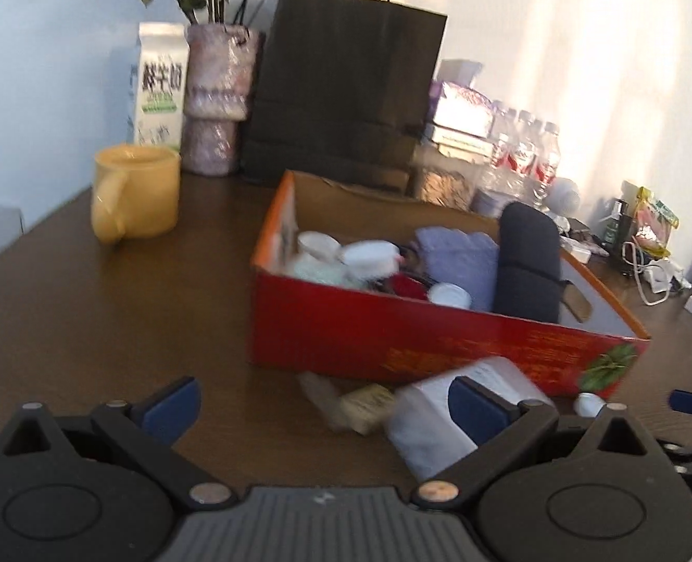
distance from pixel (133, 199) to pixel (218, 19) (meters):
0.327
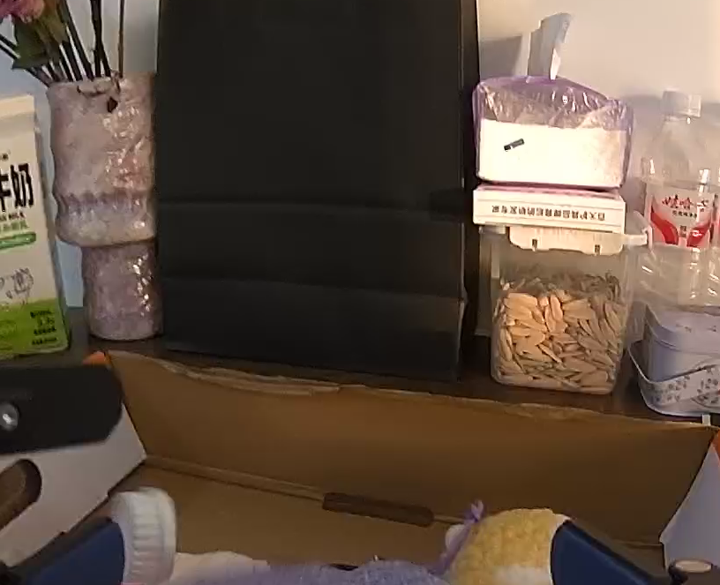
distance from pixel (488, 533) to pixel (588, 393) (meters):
0.262
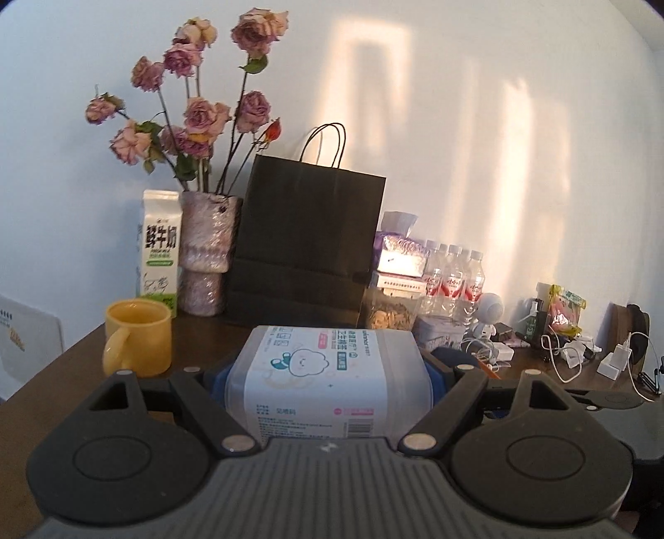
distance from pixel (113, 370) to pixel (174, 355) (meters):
0.142
